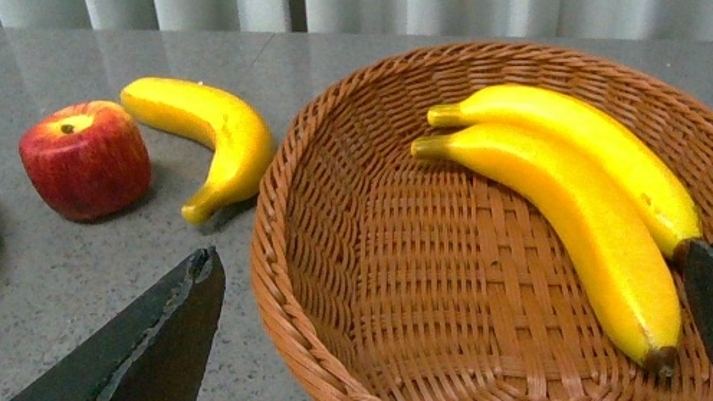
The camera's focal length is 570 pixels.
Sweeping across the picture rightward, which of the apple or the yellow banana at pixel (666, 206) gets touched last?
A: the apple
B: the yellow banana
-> B
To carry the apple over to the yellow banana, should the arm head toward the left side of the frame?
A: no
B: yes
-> A
